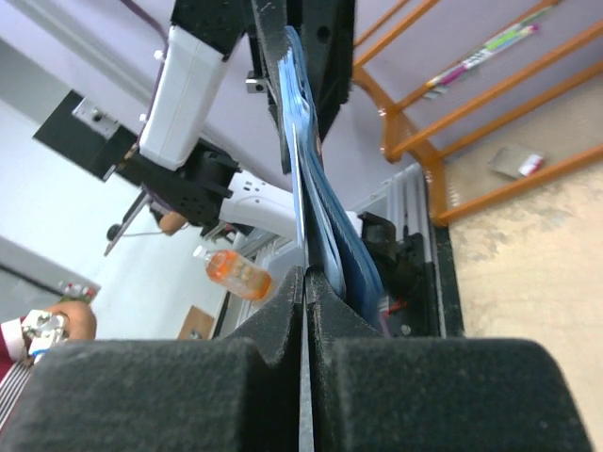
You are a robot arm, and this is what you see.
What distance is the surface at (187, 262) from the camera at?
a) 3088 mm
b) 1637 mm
a) 3088 mm
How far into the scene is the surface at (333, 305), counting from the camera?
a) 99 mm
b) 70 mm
a) 99 mm
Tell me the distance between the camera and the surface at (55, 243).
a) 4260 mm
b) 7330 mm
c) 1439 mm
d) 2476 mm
d) 2476 mm
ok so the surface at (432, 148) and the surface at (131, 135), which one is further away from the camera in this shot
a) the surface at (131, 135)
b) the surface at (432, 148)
a) the surface at (131, 135)
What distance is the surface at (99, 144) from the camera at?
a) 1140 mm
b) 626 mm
a) 1140 mm
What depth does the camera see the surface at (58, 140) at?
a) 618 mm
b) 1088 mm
b) 1088 mm
